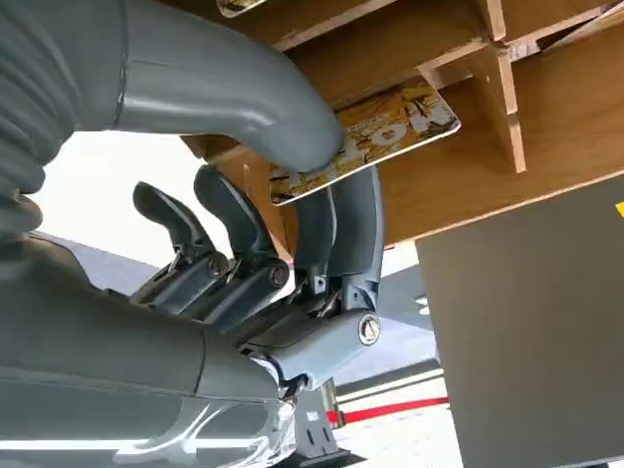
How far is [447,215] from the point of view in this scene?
0.163 m

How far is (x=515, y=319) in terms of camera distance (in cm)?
26.7

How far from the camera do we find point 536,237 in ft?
0.949

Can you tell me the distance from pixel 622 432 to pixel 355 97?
21.3cm

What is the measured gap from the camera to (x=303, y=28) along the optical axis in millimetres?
125

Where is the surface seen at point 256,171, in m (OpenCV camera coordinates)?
(-0.022, -0.025, 0.174)

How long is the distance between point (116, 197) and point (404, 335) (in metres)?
3.864

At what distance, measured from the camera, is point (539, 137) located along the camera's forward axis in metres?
0.160

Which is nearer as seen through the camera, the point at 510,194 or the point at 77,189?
the point at 510,194

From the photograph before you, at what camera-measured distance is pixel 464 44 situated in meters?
0.128

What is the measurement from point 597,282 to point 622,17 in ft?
0.507

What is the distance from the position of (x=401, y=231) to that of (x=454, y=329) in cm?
14.8

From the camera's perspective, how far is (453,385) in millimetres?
266

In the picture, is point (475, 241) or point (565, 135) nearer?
point (565, 135)

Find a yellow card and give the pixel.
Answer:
(384,130)

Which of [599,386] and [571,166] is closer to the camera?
[571,166]

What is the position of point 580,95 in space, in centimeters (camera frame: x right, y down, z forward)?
(10.4, -5.4, 15.9)

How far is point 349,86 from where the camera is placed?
14.0 centimetres
